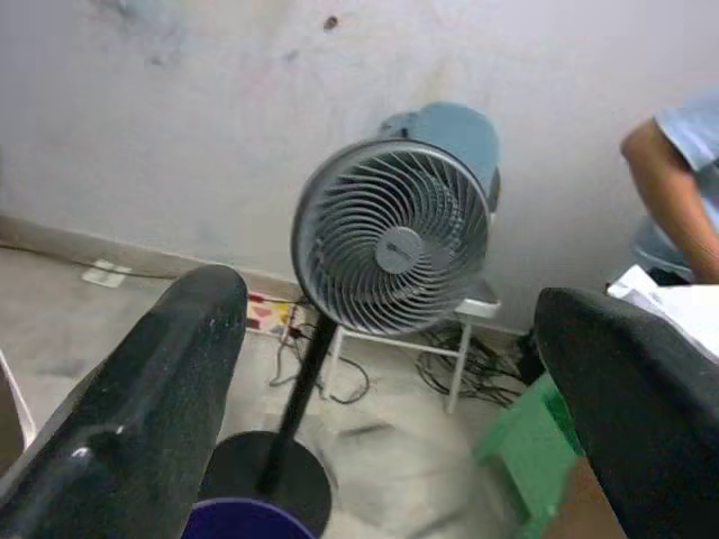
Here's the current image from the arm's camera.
The surface at x=336, y=184 is at a depth of 520 mm.
As far as I can tell, the surface at x=244, y=39 is 1084 mm from the camera.
The camera sees the surface at x=413, y=19 at a depth of 1141 mm.
From the viewpoint of this photo, the surface at x=611, y=398 is 74 mm away.
The surface at x=244, y=39 lies at a distance from the surface at x=309, y=250 of about 787 mm.
The depth offset of the surface at x=361, y=451 relative to the surface at x=309, y=250 is 529 mm.
